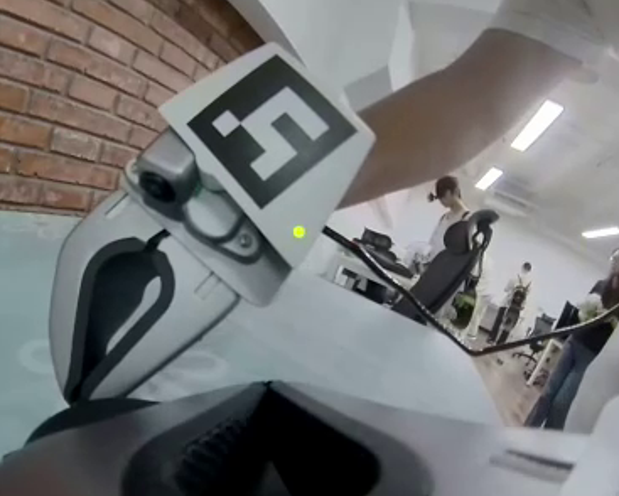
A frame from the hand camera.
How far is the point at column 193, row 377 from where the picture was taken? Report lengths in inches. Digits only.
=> 6.6
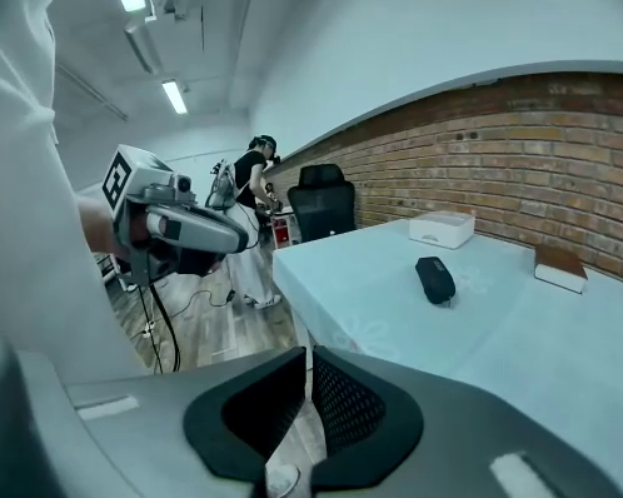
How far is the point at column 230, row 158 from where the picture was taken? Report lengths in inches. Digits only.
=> 151.9
